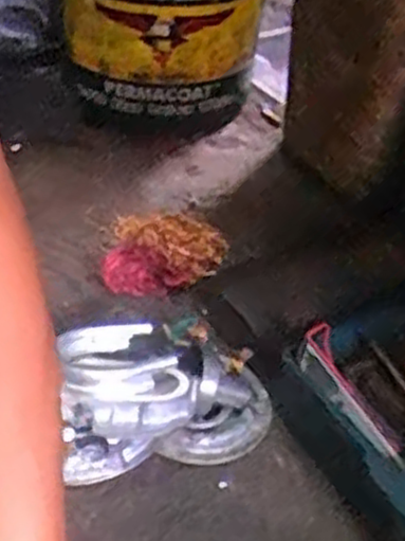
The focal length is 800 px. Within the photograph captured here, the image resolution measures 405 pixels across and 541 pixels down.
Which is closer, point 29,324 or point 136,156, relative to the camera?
point 29,324

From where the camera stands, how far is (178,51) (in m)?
0.935

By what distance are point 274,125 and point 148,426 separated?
542 millimetres

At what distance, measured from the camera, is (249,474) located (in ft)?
2.086

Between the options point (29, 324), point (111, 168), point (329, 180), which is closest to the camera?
point (29, 324)

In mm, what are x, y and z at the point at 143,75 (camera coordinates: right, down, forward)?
(-70, -232, 948)

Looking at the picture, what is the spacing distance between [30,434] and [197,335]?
1.033 ft

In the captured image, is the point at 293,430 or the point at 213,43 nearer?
the point at 293,430

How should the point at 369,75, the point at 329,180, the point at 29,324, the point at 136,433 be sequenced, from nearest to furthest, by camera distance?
the point at 29,324 → the point at 136,433 → the point at 369,75 → the point at 329,180

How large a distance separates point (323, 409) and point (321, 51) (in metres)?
0.447

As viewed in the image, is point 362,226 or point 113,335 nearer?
point 113,335

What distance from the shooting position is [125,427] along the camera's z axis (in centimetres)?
59.3

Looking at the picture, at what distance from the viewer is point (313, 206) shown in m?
0.942

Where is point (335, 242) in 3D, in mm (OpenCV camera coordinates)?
(154, -32, 939)

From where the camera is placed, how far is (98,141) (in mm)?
1031

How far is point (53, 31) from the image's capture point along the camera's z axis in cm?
102.3

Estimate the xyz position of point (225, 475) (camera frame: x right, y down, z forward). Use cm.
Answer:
(1.8, 15.9, 62.7)

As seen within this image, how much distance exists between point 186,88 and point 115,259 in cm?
27.7

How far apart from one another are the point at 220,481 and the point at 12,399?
0.277 metres

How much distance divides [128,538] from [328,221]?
475 millimetres

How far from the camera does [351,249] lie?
0.917 meters

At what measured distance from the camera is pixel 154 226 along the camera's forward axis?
78.8cm

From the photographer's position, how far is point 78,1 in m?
0.960
